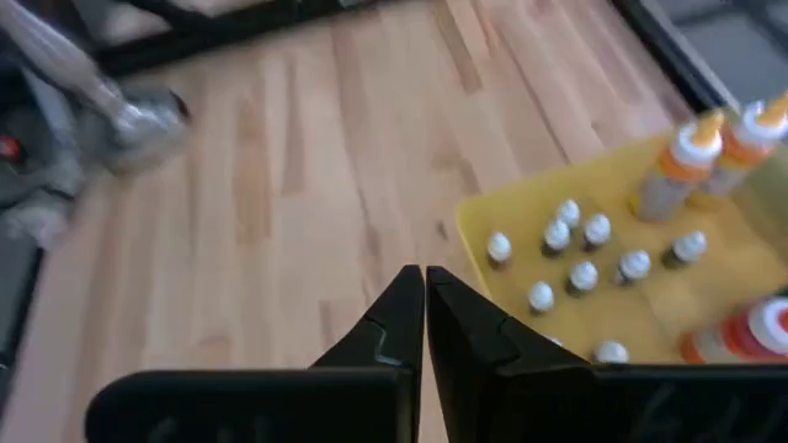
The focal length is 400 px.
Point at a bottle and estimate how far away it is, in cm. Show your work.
Location: (685, 161)
Edge pixels: (663, 152), (701, 181)
Size in the image = √((701 − 663)² + (181 − 152)²) = 48 px
Physical size ≈ 3.5 cm
Distance = focal length × physical size / size in the image = 400 × 3.5 / 48 = 29.2 cm
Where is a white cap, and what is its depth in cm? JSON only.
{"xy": [568, 213], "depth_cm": 32.8}
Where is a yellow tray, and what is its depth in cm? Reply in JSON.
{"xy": [638, 315], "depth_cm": 32.3}
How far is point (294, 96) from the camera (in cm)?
51.3
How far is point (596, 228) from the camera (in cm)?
32.2
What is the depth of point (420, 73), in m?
0.495
